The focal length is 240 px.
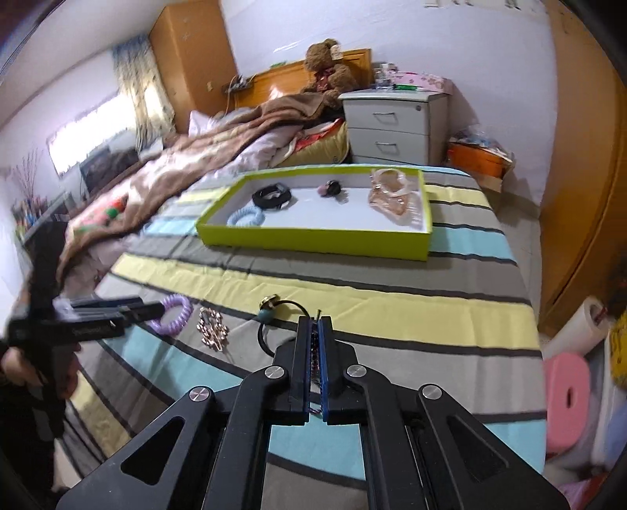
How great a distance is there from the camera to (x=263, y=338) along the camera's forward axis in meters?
0.189

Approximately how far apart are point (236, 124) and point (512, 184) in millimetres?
1639

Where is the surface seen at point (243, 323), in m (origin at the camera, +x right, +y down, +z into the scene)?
(-0.060, 0.053, 0.204)

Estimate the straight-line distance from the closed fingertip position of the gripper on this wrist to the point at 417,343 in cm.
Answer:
8.6

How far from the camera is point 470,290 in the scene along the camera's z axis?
179mm

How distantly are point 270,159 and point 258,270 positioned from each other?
719mm

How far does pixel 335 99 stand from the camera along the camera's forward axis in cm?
93.3

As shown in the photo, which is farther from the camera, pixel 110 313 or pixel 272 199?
pixel 272 199

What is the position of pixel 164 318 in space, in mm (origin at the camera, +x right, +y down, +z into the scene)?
(-160, 60, 223)

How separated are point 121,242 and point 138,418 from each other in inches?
22.76

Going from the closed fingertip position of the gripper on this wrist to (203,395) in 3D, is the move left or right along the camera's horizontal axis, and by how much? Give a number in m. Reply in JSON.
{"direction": "left", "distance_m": 0.035}

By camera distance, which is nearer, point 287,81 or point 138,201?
point 138,201

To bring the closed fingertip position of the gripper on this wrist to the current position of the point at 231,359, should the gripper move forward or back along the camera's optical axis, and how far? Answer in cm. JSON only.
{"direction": "forward", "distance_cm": 5.0}

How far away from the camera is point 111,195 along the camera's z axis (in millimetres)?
1149

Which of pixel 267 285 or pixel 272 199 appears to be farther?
pixel 272 199

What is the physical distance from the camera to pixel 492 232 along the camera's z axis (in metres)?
0.221

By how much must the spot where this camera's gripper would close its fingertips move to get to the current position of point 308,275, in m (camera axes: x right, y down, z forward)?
(-0.004, -0.025, 0.102)

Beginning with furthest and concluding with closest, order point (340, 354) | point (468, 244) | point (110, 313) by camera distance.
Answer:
point (468, 244) → point (110, 313) → point (340, 354)

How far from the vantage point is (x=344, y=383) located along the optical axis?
74 millimetres

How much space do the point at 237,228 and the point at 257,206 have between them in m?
0.090

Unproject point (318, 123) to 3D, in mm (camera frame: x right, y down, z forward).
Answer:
(31, -682, 1038)

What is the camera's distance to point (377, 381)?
7.0 centimetres

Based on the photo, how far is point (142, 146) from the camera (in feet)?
6.408

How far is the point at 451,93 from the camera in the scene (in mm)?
855

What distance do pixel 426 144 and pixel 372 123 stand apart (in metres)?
0.250

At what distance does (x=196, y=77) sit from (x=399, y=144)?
1944 mm

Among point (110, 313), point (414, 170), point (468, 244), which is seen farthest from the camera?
point (414, 170)
